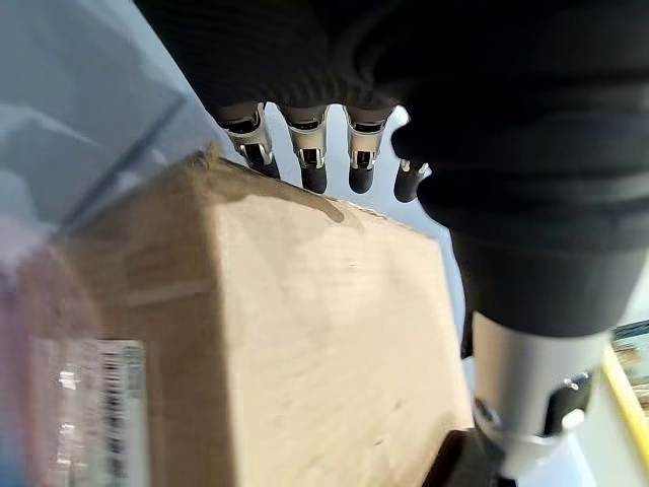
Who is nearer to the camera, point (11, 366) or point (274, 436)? point (274, 436)
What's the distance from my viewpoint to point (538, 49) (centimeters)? 4.6 cm
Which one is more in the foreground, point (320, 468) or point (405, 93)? point (405, 93)
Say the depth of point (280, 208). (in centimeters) 10.8 cm
